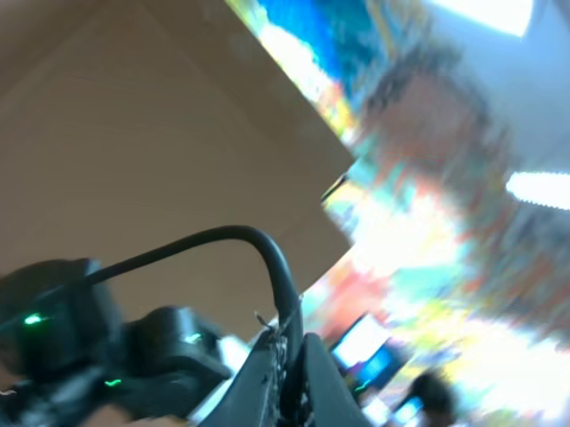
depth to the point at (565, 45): 2.25 m
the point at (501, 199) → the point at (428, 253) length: 0.63 m
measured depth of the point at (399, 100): 2.34 m
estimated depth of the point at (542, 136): 2.46 m
